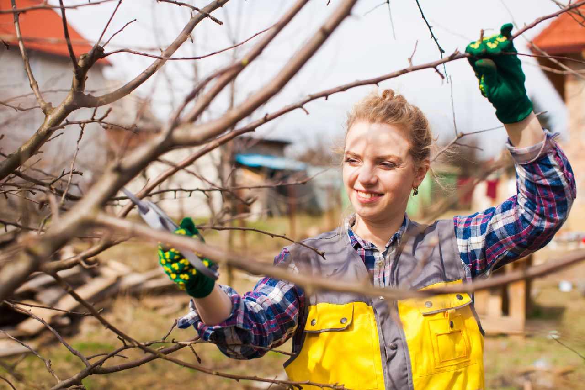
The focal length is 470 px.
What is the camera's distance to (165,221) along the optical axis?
1087mm

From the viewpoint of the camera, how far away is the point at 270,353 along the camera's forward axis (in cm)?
483

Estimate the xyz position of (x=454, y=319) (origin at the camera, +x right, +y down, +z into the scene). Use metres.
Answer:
(0.55, 0.43, 1.62)

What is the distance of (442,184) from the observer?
6.59 feet

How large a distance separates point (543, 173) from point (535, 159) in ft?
0.17

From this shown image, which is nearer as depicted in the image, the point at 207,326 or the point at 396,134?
the point at 207,326

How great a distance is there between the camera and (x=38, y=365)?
449cm

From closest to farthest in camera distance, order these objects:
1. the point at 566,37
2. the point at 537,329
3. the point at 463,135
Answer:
the point at 537,329, the point at 463,135, the point at 566,37

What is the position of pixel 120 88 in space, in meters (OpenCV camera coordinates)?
(-0.48, -0.30, 1.32)

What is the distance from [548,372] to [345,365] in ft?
11.4

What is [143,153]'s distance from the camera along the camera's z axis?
0.75 meters

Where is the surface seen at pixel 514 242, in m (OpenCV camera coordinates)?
(0.75, 0.16, 1.60)

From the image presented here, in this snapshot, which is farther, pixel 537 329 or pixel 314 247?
pixel 314 247

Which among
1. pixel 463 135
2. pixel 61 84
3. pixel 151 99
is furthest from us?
pixel 61 84

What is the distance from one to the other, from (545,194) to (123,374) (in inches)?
159

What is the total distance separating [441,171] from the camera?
205 cm

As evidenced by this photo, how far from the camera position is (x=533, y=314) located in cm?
567

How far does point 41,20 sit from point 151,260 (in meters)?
11.5

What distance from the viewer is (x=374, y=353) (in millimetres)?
1552

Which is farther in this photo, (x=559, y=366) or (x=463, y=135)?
(x=559, y=366)

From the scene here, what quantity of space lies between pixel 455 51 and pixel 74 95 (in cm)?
101

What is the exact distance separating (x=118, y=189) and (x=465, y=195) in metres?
1.90

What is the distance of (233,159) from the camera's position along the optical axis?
17.1 ft
